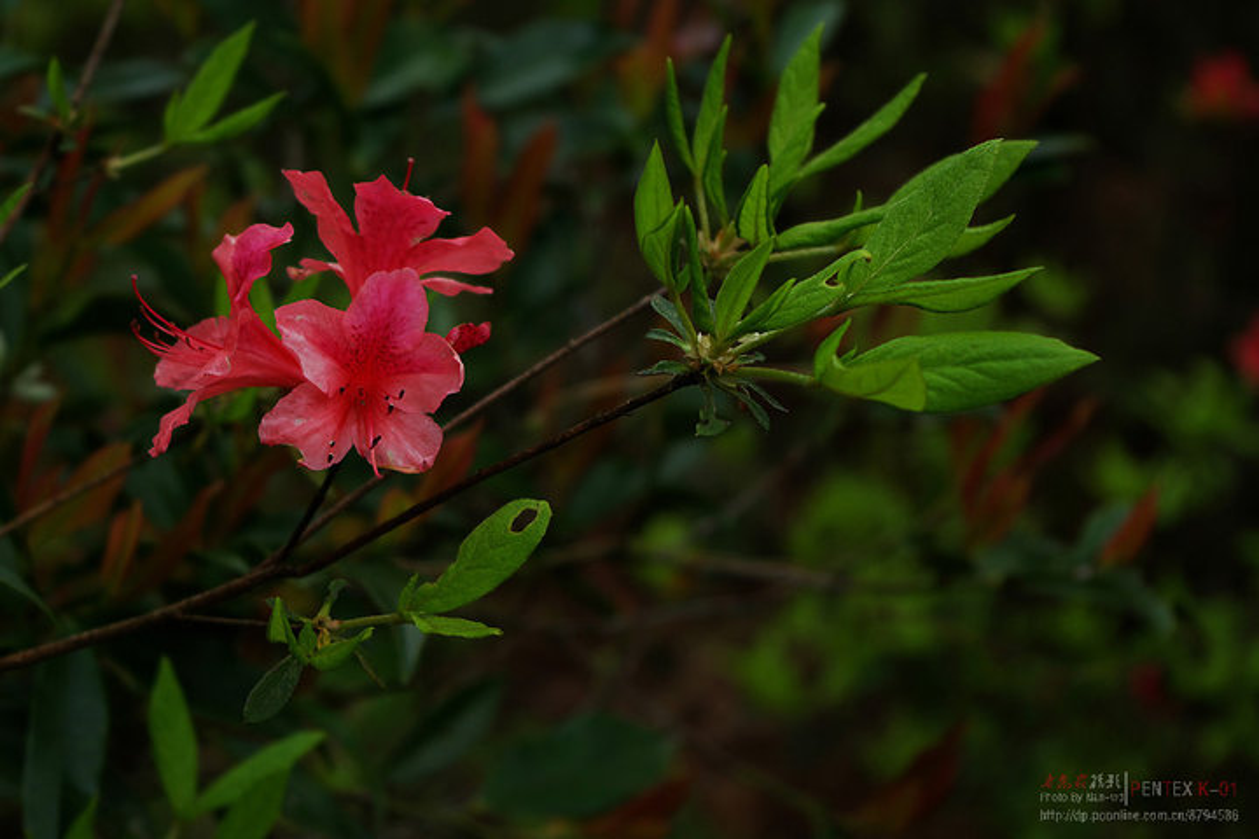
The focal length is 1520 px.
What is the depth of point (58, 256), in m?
0.459
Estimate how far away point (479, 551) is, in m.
0.307
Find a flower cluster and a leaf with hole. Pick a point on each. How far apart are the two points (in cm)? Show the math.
Flower cluster: pixel (336, 346), depth ≈ 31.1 cm
Leaf with hole: pixel (481, 560), depth ≈ 30.7 cm
Gap across the image ≈ 5.3 cm
Depth gap = 31.1 − 30.7 = 0.4 cm
Total distance = √(gap across the image² + depth gap²) = √(5.3² + 0.4²) = 5.3 cm
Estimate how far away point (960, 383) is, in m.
0.295
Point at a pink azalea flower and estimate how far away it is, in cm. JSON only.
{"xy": [222, 338], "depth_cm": 33.2}
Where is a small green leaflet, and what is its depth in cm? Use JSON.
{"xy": [980, 366], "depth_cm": 29.4}
